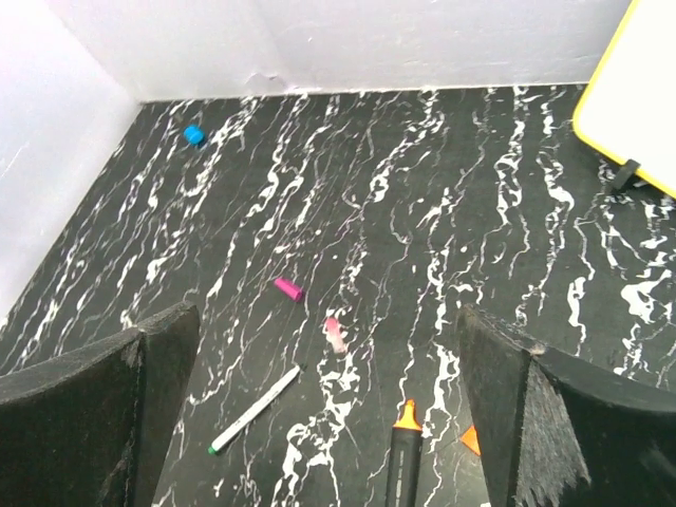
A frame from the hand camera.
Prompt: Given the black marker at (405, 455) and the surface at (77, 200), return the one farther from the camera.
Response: surface at (77, 200)

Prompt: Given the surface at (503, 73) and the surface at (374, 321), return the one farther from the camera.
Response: surface at (503, 73)

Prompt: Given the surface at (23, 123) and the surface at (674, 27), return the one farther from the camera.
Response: surface at (23, 123)

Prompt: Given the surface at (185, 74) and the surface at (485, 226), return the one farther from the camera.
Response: surface at (185, 74)

